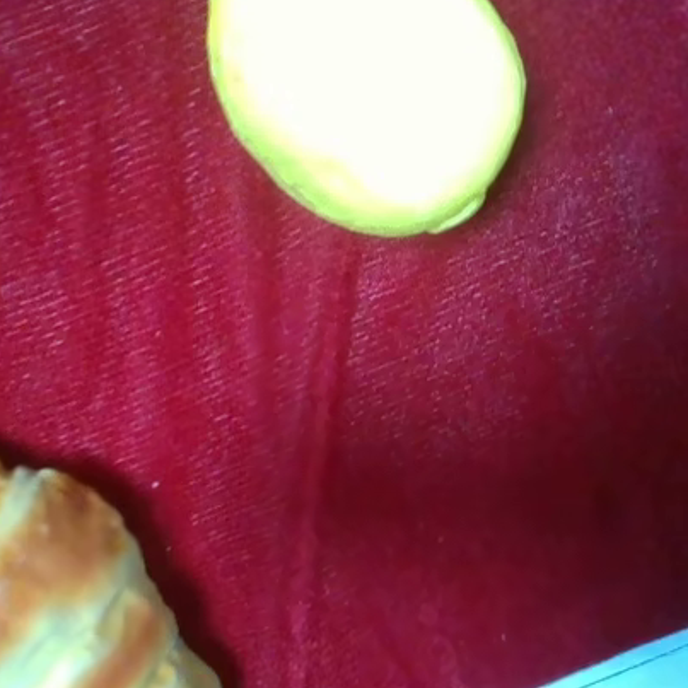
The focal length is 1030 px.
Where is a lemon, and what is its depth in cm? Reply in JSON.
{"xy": [371, 86], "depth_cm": 24.1}
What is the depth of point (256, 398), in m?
0.298
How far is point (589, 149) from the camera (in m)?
0.300
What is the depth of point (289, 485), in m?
0.303
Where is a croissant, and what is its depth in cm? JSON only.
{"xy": [29, 663], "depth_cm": 25.0}
